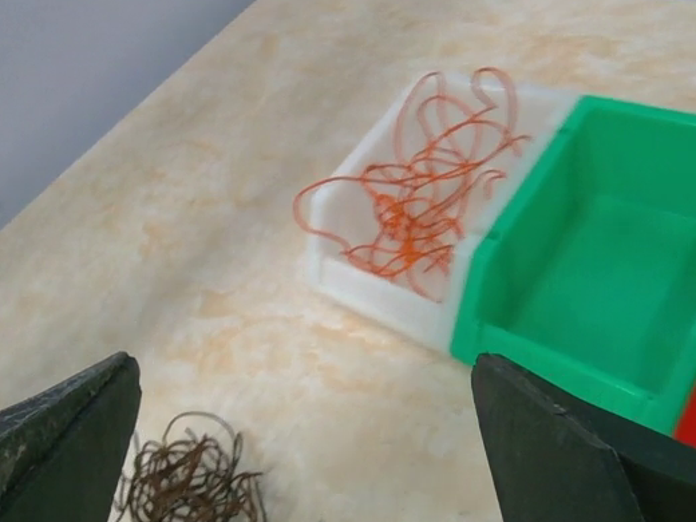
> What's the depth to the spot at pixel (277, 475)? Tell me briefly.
About 36.2 cm from the camera.
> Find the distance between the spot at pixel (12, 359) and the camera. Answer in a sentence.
The camera is 49.6 cm from the spot at pixel (12, 359).
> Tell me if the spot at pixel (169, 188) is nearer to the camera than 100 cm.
yep
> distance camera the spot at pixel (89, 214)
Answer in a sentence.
Its depth is about 59.5 cm.
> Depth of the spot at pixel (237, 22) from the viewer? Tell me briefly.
Looks like 76.0 cm.
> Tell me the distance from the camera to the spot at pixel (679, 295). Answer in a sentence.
Its depth is about 35.8 cm.
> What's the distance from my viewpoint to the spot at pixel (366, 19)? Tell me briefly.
Estimated at 66.7 cm.
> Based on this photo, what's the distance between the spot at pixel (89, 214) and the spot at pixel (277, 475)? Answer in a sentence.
It comes to 37.4 cm.
